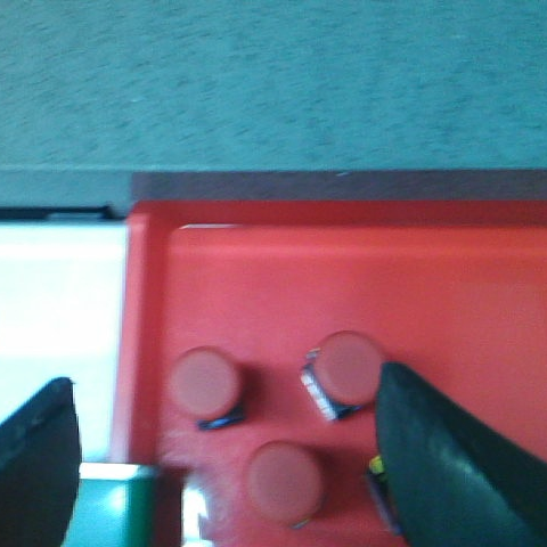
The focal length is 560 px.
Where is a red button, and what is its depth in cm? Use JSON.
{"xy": [205, 382], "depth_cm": 28.6}
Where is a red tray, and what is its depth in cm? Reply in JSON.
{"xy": [468, 290], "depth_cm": 36.8}
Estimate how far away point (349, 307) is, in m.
0.372
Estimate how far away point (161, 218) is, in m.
0.376
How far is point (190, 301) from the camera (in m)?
0.382
